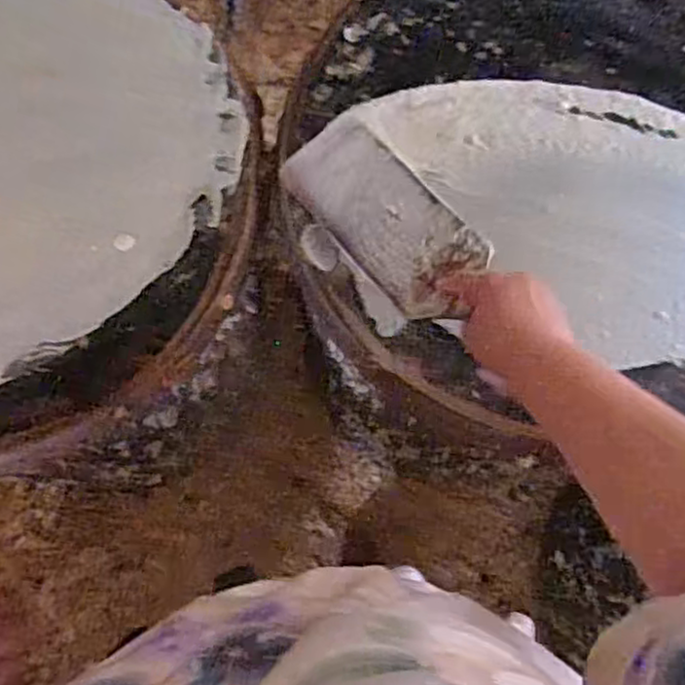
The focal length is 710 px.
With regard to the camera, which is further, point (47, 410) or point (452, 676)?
point (47, 410)

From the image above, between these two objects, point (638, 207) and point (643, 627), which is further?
point (638, 207)

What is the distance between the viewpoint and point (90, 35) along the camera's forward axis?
725 mm

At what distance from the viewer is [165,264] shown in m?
0.68

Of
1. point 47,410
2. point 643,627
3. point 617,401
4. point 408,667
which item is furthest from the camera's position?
point 47,410

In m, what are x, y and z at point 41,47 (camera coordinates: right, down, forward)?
(-0.302, -0.297, 0.710)

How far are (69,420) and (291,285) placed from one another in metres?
0.24

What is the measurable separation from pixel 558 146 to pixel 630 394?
320 millimetres

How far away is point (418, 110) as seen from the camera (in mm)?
716

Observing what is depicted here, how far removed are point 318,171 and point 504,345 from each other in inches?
10.34

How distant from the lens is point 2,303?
0.67 m

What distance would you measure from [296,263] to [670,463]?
39.1 centimetres

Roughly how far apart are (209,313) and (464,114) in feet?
1.06

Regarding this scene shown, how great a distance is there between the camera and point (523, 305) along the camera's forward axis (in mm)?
570

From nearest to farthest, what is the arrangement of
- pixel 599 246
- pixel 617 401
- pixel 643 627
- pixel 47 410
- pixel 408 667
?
1. pixel 408 667
2. pixel 643 627
3. pixel 617 401
4. pixel 47 410
5. pixel 599 246

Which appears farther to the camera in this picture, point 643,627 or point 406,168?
point 406,168

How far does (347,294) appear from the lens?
69.0 centimetres

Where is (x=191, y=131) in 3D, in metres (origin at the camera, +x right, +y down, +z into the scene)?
(-0.150, -0.209, 0.704)

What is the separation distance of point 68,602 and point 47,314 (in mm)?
261

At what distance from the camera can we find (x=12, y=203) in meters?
0.68

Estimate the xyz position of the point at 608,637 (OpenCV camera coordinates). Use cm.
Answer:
(13.1, 14.5, 35.3)

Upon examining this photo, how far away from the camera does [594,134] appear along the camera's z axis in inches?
28.27

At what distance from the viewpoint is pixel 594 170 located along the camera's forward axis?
2.333 feet
